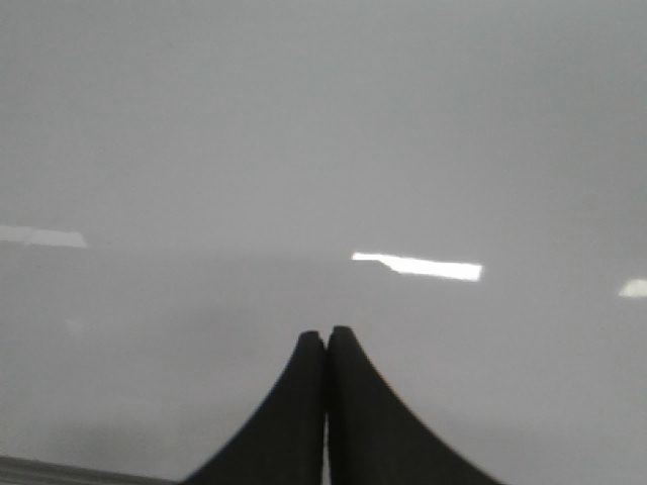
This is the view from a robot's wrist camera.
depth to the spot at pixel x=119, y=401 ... 7.5 in
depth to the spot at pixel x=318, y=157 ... 7.9 in
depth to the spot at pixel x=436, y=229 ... 7.8 in
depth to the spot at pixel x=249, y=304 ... 7.7 in
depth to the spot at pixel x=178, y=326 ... 7.7 in
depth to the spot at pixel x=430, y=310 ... 7.6 in
